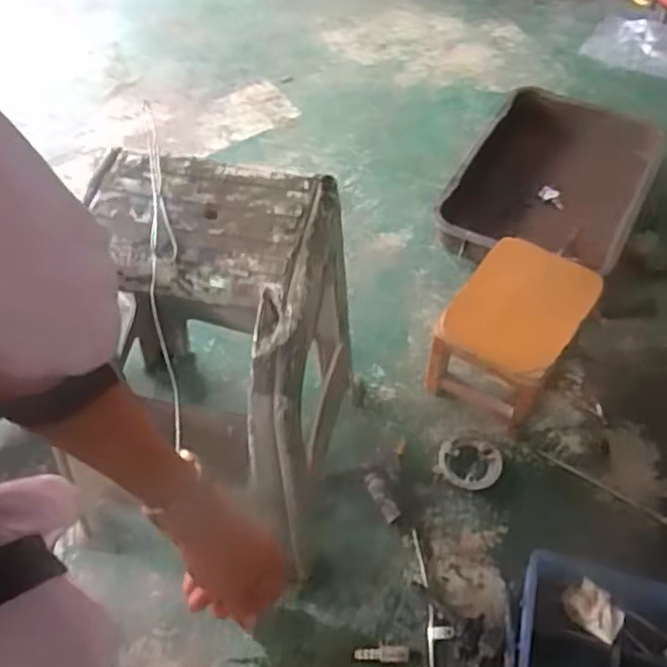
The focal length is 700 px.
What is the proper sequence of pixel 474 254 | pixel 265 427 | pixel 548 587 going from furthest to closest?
pixel 474 254, pixel 548 587, pixel 265 427

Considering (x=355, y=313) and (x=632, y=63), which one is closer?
(x=355, y=313)

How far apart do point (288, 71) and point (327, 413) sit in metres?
1.184

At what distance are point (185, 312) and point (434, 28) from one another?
1.395 metres

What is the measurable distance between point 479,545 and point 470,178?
1.025 meters

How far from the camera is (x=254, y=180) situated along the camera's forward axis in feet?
3.269

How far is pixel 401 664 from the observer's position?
3.860ft

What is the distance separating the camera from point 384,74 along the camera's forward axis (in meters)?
2.114

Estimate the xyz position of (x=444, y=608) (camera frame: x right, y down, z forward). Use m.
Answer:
(0.194, 0.479, 1.214)

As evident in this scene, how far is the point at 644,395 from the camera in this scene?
1.536 meters

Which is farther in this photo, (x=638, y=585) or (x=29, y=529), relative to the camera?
(x=638, y=585)

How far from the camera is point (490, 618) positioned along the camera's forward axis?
3.908ft

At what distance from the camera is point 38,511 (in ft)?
1.564

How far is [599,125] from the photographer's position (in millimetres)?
1838

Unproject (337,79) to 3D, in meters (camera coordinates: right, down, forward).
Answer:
(0.010, -0.753, 2.061)

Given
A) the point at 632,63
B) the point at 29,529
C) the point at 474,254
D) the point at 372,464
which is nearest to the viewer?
the point at 29,529

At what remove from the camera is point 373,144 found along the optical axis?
191.5 centimetres

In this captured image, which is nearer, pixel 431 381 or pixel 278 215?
pixel 278 215

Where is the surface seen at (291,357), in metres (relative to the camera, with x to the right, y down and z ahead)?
(-0.054, 0.031, 0.906)

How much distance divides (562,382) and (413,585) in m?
0.580

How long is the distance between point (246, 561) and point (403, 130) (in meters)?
1.592

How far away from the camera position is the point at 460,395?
4.791 ft

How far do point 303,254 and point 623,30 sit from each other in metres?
1.778
